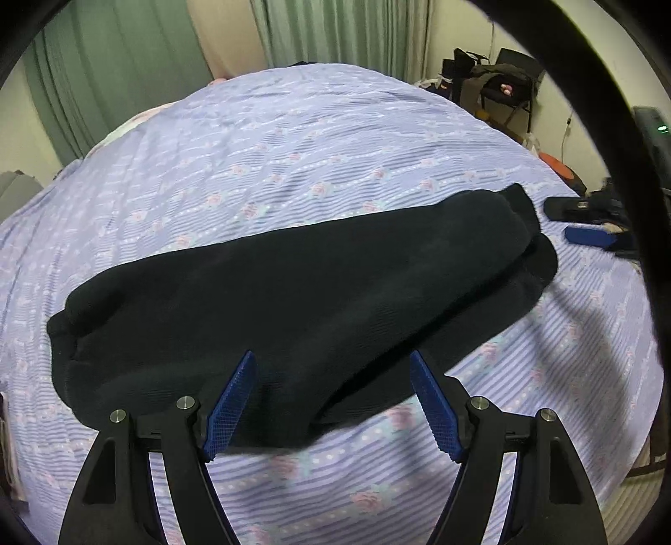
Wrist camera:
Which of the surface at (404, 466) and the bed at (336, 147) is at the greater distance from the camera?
bed at (336, 147)

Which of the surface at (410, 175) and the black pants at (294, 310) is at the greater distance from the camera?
surface at (410, 175)

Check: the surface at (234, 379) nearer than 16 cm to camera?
yes

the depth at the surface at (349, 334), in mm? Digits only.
146

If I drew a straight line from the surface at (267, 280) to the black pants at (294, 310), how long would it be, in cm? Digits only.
3.2

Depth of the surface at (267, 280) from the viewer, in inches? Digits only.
7.1

